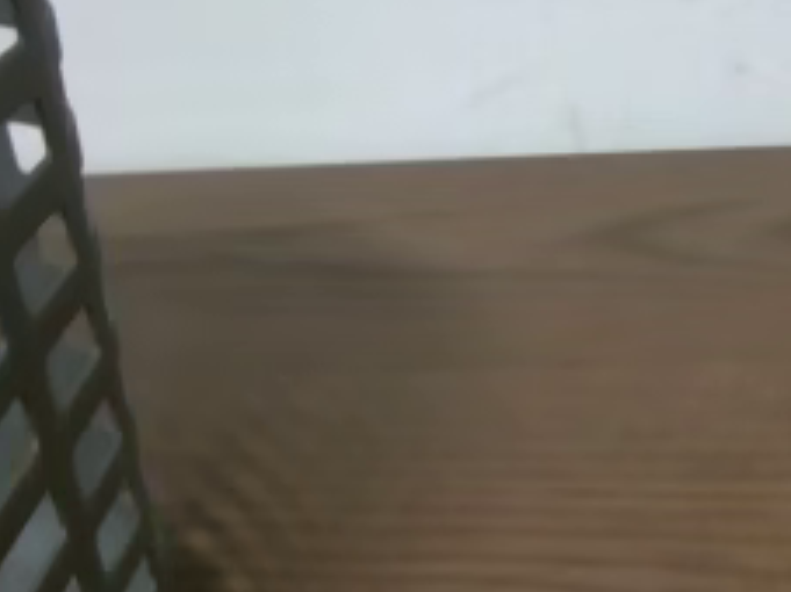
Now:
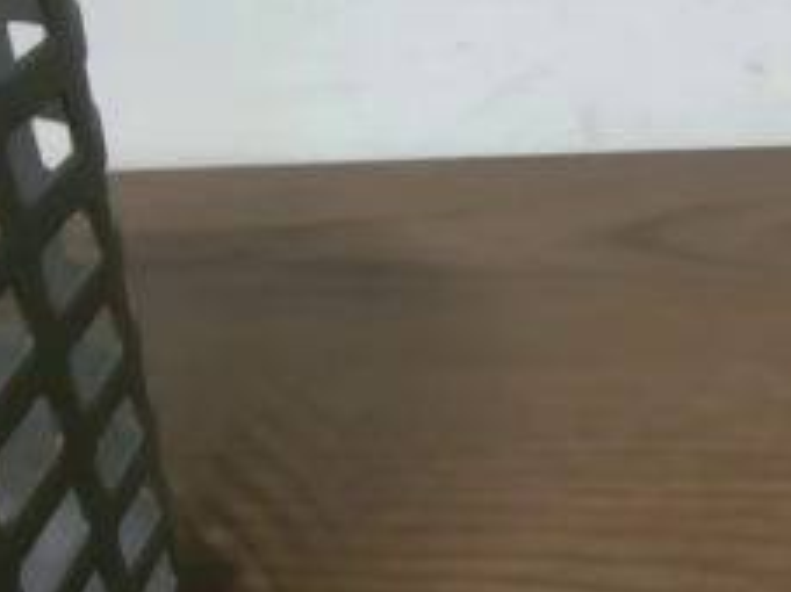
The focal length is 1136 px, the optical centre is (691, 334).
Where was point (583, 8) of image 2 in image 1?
[566, 9]
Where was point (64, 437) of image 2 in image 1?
[40, 442]
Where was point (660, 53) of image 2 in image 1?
[643, 54]
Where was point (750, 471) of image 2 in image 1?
[734, 472]
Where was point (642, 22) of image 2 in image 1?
[626, 23]
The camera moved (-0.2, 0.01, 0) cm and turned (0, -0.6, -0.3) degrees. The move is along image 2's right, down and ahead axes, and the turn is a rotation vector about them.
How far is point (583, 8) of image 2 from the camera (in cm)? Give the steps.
In image 1: (566, 9)
Lens distortion: small
With the camera's turn undone = (566, 9) rotated by (0, 0.6, 0.3) degrees = (580, 9)
Disparity in x = 580 − 583 = -3 px, too small to triangulate
Estimated depth ≈ 56.9 cm
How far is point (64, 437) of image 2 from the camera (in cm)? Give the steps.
In image 1: (40, 442)
Lens distortion: small
With the camera's turn undone = (40, 442) rotated by (0, 0.6, 0.3) degrees = (55, 438)
Disparity in x = 55 − 64 = -9 px, too small to triangulate
Estimated depth ≈ 22.3 cm
